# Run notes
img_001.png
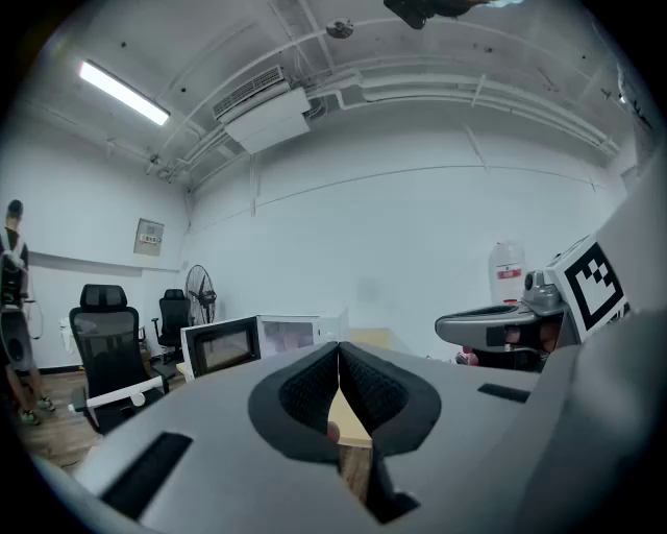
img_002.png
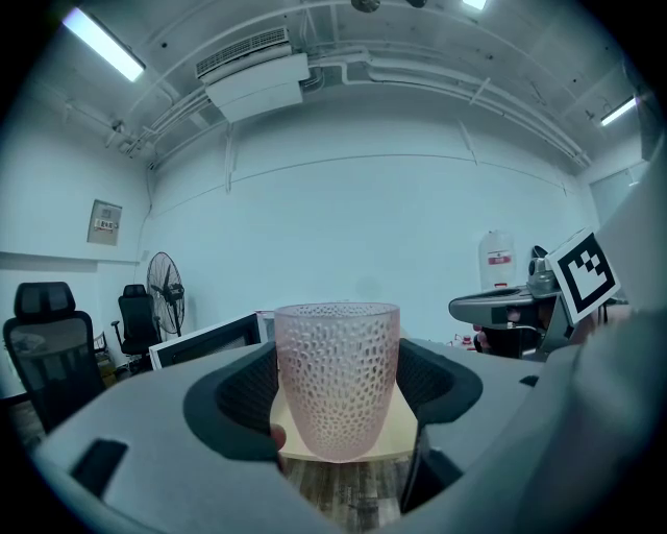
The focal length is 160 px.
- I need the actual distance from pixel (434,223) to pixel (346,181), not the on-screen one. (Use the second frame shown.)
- 0.825 m
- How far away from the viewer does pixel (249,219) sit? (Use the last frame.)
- 1.307 m
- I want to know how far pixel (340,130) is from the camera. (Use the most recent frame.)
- 1.275 m
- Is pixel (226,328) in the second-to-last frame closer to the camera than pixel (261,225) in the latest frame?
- yes
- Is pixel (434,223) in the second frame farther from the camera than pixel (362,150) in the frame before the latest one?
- no
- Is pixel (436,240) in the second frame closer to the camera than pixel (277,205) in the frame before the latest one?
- yes
